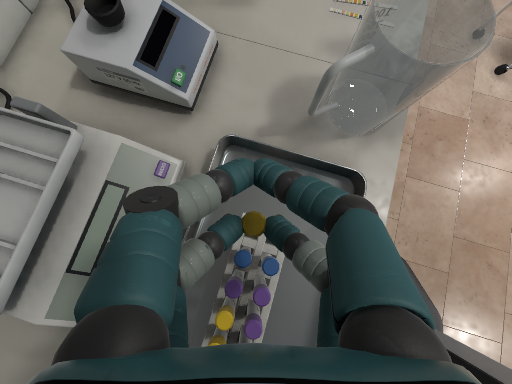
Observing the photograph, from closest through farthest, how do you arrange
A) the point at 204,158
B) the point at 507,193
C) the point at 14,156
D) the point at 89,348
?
the point at 89,348 < the point at 14,156 < the point at 204,158 < the point at 507,193

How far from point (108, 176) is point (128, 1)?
23.3cm

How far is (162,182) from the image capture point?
28.4 cm

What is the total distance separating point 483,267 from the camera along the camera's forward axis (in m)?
1.17

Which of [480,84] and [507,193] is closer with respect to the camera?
[507,193]

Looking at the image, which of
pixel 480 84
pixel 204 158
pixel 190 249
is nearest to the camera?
pixel 190 249

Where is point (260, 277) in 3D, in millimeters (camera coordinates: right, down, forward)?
(5, 94, 243)

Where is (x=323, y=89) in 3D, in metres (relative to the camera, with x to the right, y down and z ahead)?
(0.071, -0.107, 0.230)

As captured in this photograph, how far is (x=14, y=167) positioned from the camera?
0.21 m

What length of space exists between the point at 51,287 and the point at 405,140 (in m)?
1.58

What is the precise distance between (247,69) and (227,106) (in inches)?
2.82

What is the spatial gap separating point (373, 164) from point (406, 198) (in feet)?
3.72

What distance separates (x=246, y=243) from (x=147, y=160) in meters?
0.16

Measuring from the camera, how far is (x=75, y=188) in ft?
0.83

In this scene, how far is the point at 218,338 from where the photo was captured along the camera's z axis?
7.56 inches

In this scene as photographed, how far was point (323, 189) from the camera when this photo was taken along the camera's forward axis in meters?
0.09

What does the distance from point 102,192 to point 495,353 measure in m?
1.80

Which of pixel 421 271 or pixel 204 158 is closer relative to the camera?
pixel 204 158

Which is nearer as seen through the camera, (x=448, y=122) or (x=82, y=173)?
(x=82, y=173)

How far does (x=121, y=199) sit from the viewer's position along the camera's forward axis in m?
0.26

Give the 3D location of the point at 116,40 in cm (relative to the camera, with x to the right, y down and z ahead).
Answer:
(-17.6, -19.1, 27.8)

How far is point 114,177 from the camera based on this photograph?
0.858 feet

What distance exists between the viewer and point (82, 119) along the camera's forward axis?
33.3cm
